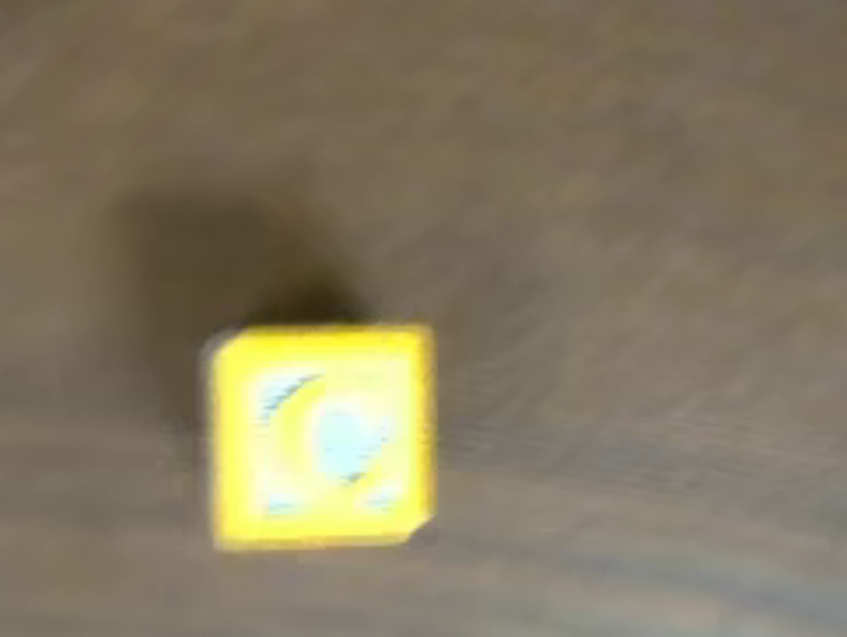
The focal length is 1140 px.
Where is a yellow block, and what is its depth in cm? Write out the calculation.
Pixel: (323, 432)
Endpoints: (209, 440), (433, 434)
Size in pixels = √((433 − 209)² + (440 − 434)²) = 224 px
Real size ≈ 3.3 cm
Depth = focal length × real size ÷ size in pixels = 1140 × 3.3 ÷ 224 = 16.8 cm
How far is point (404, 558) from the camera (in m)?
0.201
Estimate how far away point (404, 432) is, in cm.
16.8
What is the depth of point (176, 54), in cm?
19.2
